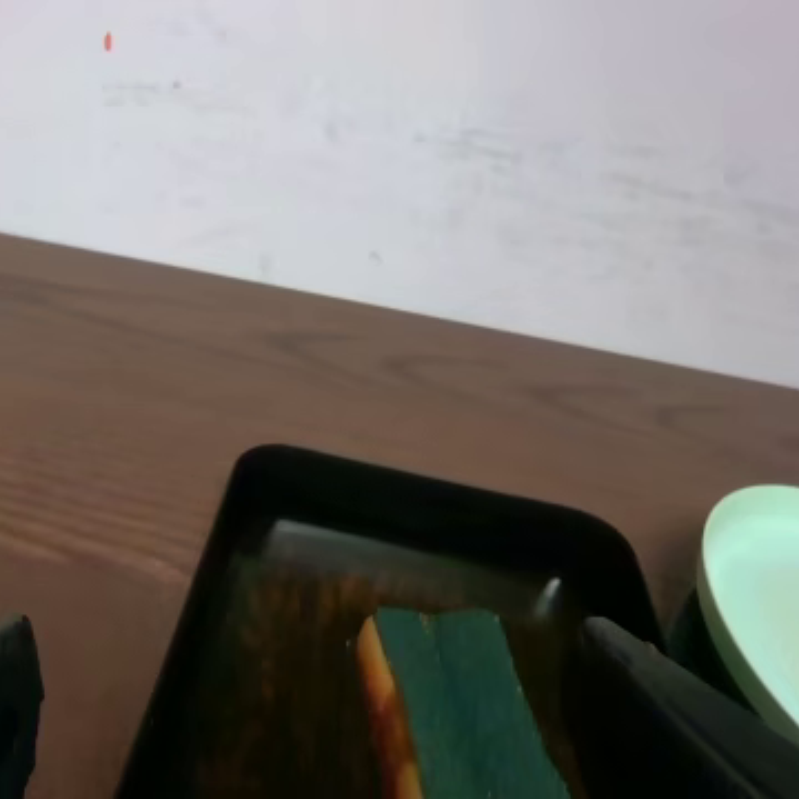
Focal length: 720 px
Measured at the fingertips, my distance to the rectangular black tray @ x=345, y=535 is 0.263 meters.
